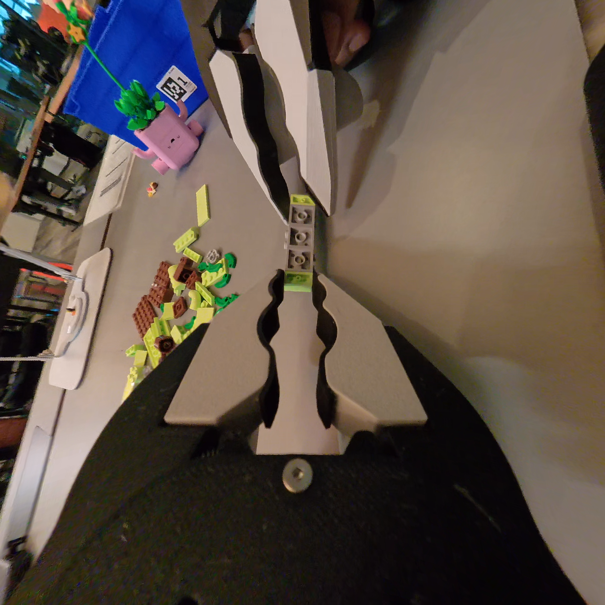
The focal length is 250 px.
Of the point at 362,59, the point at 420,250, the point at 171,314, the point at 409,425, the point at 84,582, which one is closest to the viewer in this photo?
the point at 84,582

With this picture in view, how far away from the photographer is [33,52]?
1.574 metres

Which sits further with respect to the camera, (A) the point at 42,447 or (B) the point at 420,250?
(A) the point at 42,447

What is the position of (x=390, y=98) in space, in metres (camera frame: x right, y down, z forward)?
(0.056, -0.129, 0.161)

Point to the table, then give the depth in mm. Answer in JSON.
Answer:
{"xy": [458, 229], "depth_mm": 122}

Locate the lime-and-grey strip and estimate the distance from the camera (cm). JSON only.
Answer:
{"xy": [299, 240], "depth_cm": 15.4}

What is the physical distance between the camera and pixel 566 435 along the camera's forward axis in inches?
3.46

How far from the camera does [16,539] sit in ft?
1.135

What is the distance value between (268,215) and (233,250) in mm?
45

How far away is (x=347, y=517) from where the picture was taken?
45mm

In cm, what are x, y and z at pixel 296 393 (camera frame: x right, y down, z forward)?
(-0.4, 5.5, 15.4)

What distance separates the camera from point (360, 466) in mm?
52

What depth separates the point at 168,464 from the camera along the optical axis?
0.055m

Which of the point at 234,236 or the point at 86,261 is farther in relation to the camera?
the point at 86,261

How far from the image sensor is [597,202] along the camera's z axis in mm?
96

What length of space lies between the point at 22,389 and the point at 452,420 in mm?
2309

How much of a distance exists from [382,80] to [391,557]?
22.9cm

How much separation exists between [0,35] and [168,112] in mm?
2448

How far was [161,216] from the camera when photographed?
0.331 meters
